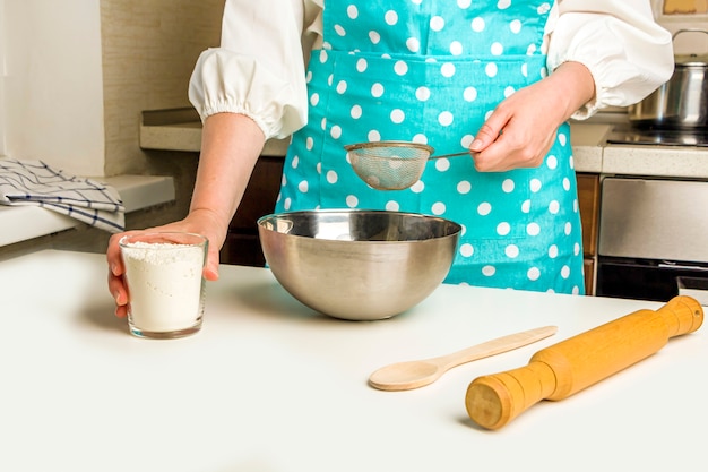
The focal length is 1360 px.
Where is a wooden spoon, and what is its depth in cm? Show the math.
Pixel: (446, 362)
Edges: (371, 385), (557, 328)
Apparent span = √((557 - 371)² + (385 - 328)²) = 195 px
Actual span ≈ 19.3 cm
Distance = focal length × actual span / apparent span = 1360 × 19.3 / 195 = 134.6 cm
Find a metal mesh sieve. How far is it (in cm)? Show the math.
Pixel: (391, 162)
Edges: (350, 163), (468, 154)
Apparent span = √((468 - 350)² + (163 - 154)²) = 118 px
Actual span ≈ 15.2 cm
Distance = focal length × actual span / apparent span = 1360 × 15.2 / 118 = 175.2 cm
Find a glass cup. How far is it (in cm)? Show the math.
Pixel: (164, 283)
Edges: (163, 232), (165, 339)
Apparent span = √((165 - 163)² + (339 - 232)²) = 107 px
Actual span ≈ 11.4 cm
Distance = focal length × actual span / apparent span = 1360 × 11.4 / 107 = 144.9 cm
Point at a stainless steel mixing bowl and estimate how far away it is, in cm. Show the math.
Pixel: (357, 259)
Edges: (265, 255), (450, 262)
Apparent span = √((450 - 265)² + (262 - 255)²) = 185 px
Actual span ≈ 20.3 cm
Distance = focal length × actual span / apparent span = 1360 × 20.3 / 185 = 149.2 cm
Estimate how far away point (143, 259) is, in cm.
144.4
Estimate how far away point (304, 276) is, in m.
1.477
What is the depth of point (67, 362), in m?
1.384
